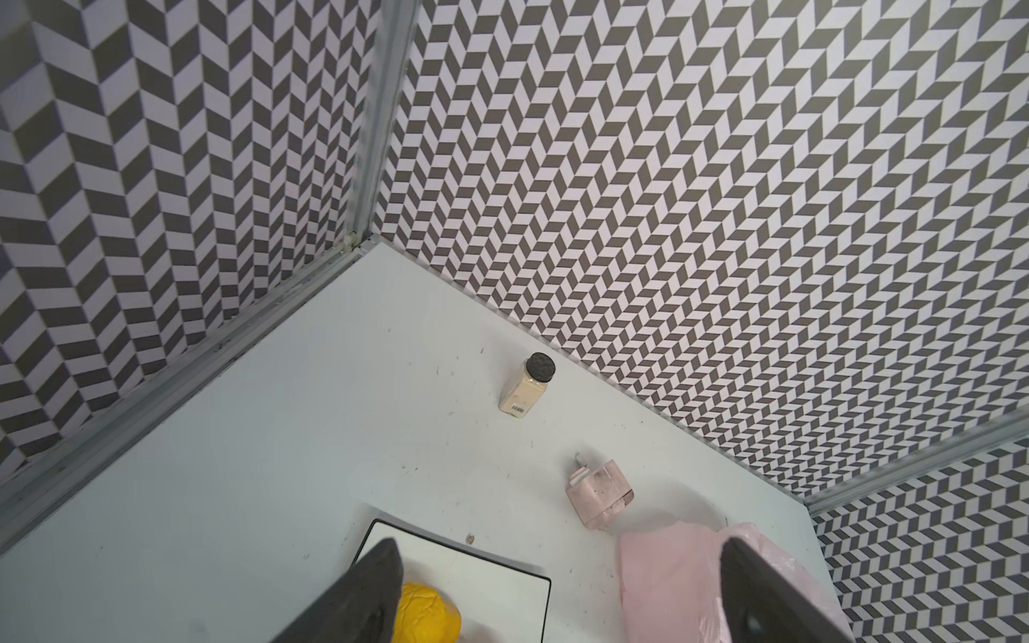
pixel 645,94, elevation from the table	40.5 cm
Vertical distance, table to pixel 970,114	59.2 cm
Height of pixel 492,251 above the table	8.9 cm
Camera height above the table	44.8 cm
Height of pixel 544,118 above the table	31.1 cm
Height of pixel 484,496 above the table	0.0 cm
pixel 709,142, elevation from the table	41.1 cm
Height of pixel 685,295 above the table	22.7 cm
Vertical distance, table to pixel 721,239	32.9 cm
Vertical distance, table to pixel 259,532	0.0 cm
